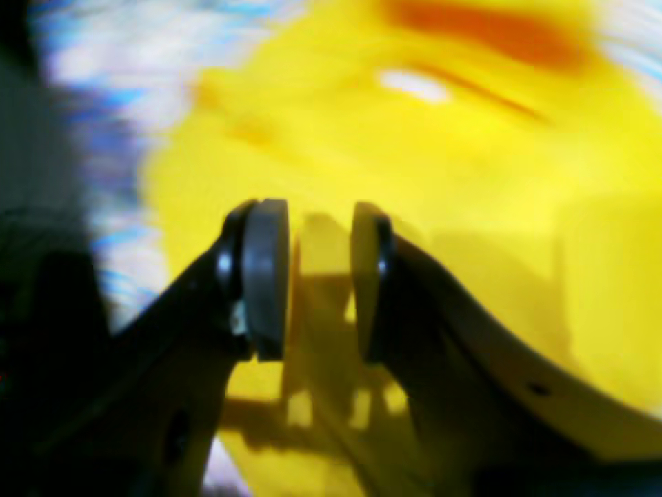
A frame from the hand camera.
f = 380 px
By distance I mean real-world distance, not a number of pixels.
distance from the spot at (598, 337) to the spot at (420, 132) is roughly 13 centimetres
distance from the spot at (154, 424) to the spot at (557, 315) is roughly 18 centimetres
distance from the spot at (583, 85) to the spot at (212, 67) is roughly 20 centimetres
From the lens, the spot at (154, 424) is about 6 centimetres away.
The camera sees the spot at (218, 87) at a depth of 22 centimetres.
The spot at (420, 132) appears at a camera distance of 20 centimetres.
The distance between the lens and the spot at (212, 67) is 22 centimetres.
